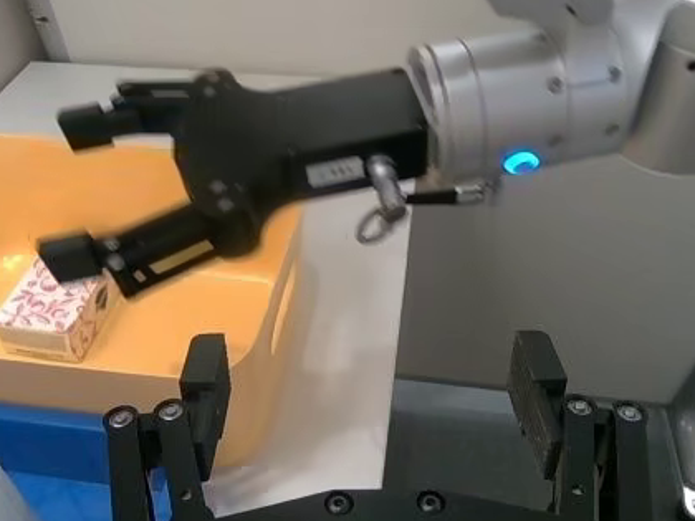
In this image, the depth of the surface at 666,282 is roughly 93.5 centimeters.
The estimated depth of the surface at 136,329 from the camera is 48.1 centimeters.
Along the camera's viewing axis, the surface at 280,468 is 41.6 centimeters out.
